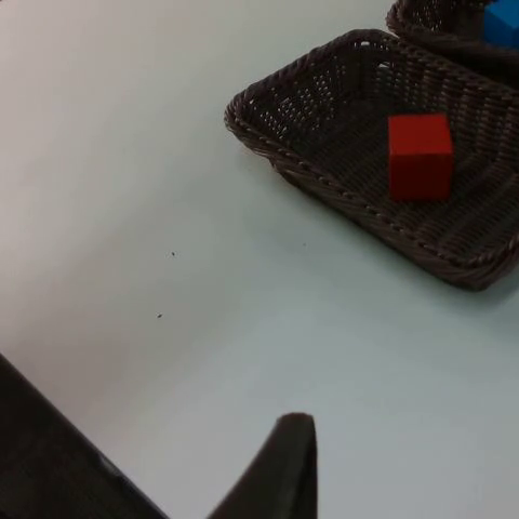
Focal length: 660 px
Would the left-right distance between the blue cube near (x=515, y=24) and the red cube near (x=422, y=154) start shrinking if the blue cube near (x=515, y=24) rolled toward the left of the picture?
a) no
b) yes

b

When a scanner sweeps this picture from top to bottom, does it reach the blue cube near (x=515, y=24) later than the red cube near (x=422, y=154)?
a) no
b) yes

a

From the viewpoint of someone looking back toward the camera, is the red cube near (x=422, y=154) right of the blue cube near (x=515, y=24)?
a) no
b) yes

b

Which is safer from a crop that removes the bottom part of the photo, the blue cube near (x=515, y=24) or the red cube near (x=422, y=154)?
a) the red cube
b) the blue cube

b

